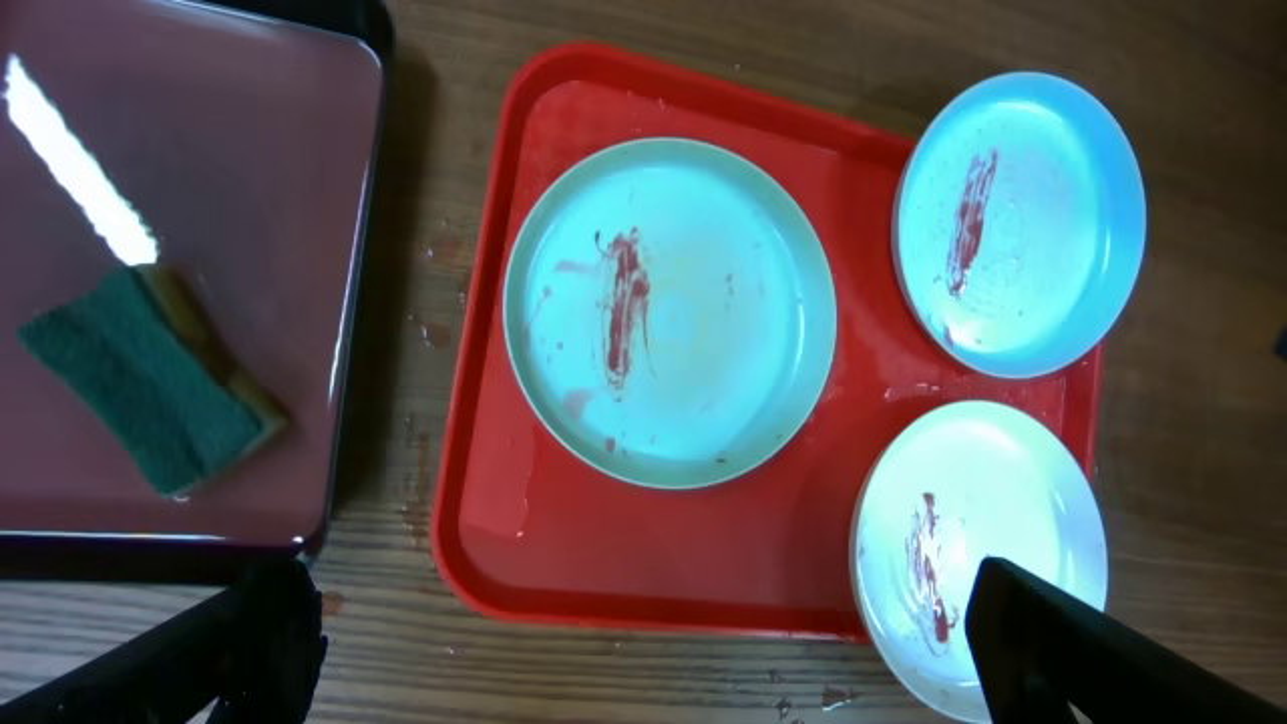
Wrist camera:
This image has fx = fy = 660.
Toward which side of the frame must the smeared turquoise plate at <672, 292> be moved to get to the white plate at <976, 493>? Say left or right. Right.
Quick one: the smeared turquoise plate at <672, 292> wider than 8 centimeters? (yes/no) Yes.
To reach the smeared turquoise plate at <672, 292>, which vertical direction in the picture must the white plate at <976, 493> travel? Up.
